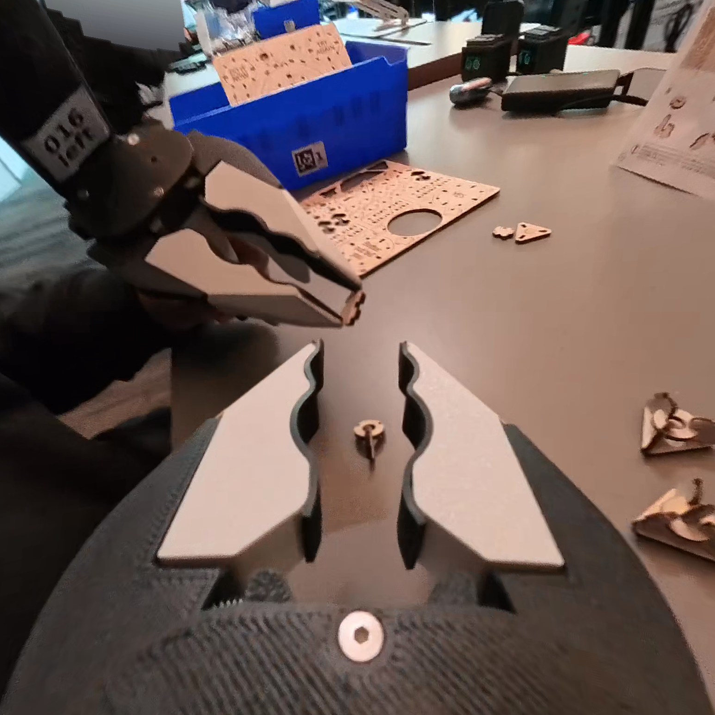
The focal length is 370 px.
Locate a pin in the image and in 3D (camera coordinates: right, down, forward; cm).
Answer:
(370, 434), at (0.7, 4.2, 19.9)

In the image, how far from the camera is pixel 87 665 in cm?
4.9

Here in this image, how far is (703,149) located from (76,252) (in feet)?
9.94

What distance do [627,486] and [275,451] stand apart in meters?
0.17

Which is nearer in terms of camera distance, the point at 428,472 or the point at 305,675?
the point at 305,675

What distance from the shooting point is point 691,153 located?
0.31m

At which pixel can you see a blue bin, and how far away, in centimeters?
(303,110), 43.8 centimeters

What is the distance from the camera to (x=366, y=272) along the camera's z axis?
1.073 feet

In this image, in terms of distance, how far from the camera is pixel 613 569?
0.06 m

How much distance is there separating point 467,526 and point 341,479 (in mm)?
139

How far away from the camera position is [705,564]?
13.9 cm

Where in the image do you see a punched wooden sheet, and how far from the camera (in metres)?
(399,217), 0.389 metres

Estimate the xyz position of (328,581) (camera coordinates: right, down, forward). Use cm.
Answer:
(-1.3, 10.2, 16.4)

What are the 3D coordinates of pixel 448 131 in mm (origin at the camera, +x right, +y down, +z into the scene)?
(126, -308, 531)

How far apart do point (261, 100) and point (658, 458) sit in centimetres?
46.8

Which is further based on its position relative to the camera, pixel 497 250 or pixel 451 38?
pixel 451 38

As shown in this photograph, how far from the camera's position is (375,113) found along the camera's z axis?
0.47m

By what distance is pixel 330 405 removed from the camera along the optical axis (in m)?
0.23

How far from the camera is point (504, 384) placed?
21.9cm

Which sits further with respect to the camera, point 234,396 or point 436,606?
point 234,396
